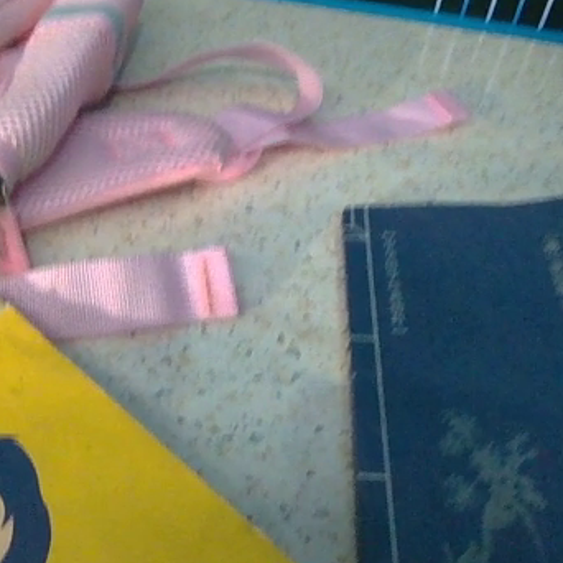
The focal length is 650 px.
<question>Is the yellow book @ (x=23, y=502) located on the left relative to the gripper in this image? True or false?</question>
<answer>True</answer>
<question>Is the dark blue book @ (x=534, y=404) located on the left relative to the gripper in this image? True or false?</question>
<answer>False</answer>
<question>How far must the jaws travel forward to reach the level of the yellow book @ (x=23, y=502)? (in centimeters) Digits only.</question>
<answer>4.9</answer>
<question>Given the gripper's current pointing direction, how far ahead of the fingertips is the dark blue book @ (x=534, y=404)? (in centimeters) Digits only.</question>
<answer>8.9</answer>
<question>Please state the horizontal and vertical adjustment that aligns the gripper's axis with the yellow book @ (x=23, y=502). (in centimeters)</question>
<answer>left by 6.1 / down by 6.0</answer>
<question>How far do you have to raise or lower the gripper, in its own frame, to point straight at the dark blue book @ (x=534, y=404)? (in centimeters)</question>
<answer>down by 6.1</answer>
